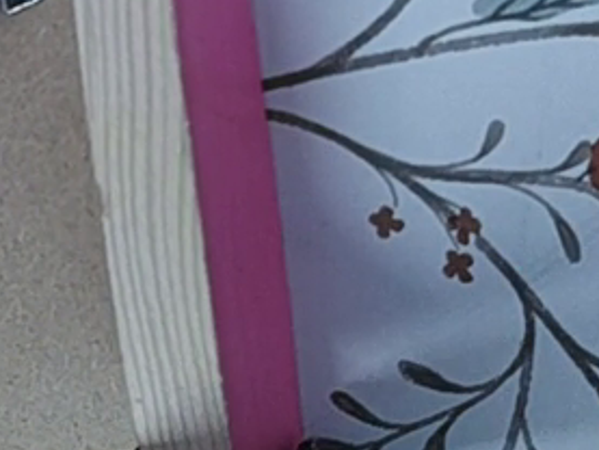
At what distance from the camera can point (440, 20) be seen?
8.5 cm

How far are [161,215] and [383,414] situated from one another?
1.62 inches

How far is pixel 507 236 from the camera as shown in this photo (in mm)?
87

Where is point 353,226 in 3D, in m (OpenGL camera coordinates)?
(0.007, 0.000, -0.095)

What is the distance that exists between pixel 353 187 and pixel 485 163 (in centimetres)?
1.7

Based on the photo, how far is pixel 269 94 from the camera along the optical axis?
3.80 inches

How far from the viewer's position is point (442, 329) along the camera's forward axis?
0.305ft

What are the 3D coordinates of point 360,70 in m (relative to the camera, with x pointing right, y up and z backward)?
(0.008, 0.019, -0.090)

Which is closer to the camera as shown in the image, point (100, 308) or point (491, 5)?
point (491, 5)

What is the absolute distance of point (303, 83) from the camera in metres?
0.094

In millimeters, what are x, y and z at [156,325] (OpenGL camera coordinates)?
(-17, -12, -87)

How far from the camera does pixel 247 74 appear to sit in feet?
0.300

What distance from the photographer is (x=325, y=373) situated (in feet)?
0.332

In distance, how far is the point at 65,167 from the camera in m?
0.100

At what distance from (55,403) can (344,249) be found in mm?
52

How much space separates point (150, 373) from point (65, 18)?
0.050m

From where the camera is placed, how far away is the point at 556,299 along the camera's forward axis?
86mm

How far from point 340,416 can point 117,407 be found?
0.032m

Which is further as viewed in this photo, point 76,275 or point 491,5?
point 76,275

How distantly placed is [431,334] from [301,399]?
22 millimetres
